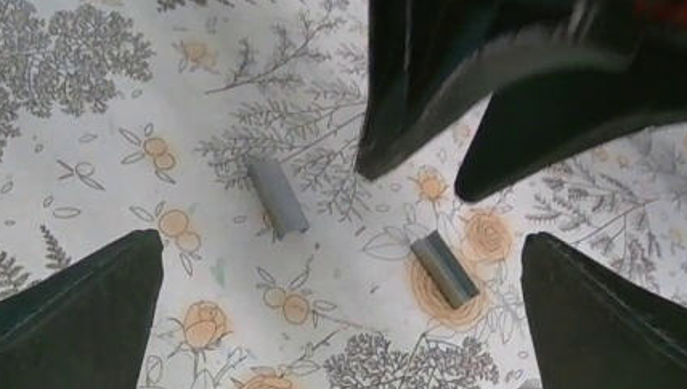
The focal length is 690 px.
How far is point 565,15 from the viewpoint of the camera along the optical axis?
162 mm

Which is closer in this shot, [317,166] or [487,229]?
[317,166]

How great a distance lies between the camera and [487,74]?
193mm

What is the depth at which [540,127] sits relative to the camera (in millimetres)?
250

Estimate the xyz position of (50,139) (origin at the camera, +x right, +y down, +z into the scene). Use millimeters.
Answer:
(-118, -23, 278)

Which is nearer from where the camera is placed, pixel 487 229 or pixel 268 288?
pixel 268 288

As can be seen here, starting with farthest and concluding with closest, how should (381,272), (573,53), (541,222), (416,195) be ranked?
(541,222) > (416,195) > (381,272) > (573,53)

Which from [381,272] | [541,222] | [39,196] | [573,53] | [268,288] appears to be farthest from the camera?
[541,222]

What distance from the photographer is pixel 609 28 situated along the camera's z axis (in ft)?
0.523

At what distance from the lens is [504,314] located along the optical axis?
32.9 centimetres

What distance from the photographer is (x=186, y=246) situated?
0.280 m

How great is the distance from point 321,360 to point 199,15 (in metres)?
0.180

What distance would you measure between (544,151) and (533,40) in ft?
0.281

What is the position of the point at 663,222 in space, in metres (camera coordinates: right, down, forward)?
(0.193, 0.017, 0.412)

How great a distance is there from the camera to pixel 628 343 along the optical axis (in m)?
0.095

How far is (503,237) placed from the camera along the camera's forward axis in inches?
13.88

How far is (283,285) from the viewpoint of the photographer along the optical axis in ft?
0.947

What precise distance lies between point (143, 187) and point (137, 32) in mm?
84

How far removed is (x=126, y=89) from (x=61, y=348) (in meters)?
0.222

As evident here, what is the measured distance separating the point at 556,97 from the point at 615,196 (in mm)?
185

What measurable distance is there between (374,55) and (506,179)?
0.071 meters

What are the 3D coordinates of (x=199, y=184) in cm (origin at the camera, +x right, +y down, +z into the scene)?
(-6.1, -0.5, 29.6)

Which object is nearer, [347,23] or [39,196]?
[39,196]
